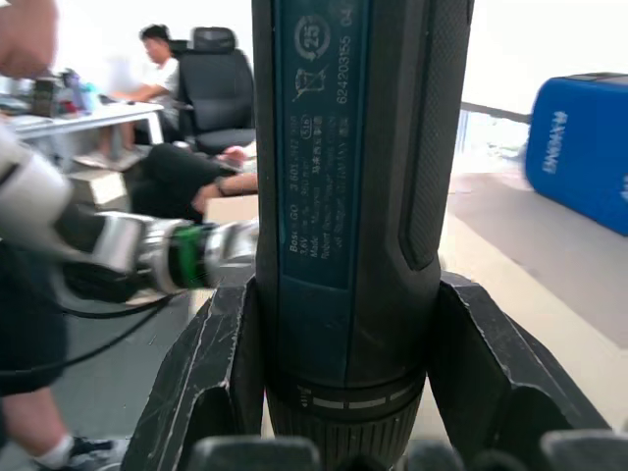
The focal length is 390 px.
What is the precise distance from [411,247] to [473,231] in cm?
54.5

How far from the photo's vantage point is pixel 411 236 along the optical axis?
6.4cm

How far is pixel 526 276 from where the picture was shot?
454 millimetres

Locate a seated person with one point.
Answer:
(165, 76)

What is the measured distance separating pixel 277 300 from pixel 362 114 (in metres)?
0.04

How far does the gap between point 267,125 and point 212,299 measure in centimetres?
3.5

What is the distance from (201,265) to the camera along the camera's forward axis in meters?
0.29

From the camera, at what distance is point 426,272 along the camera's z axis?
7.0cm

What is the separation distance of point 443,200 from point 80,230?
30.1cm

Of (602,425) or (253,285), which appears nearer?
(602,425)

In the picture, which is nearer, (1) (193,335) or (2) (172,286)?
(1) (193,335)

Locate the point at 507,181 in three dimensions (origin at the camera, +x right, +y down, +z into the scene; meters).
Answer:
(0.384, -0.104, 0.763)

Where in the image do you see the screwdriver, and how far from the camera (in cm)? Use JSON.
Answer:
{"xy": [351, 197], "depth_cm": 6.0}

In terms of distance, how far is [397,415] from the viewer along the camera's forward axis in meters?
0.08

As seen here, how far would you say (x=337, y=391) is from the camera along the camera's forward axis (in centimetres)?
7.5

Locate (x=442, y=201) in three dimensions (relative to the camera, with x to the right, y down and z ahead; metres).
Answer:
(0.022, -0.005, 0.066)

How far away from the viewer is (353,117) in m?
0.06

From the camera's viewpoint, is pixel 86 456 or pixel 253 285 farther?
pixel 86 456

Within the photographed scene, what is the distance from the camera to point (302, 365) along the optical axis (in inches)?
2.92
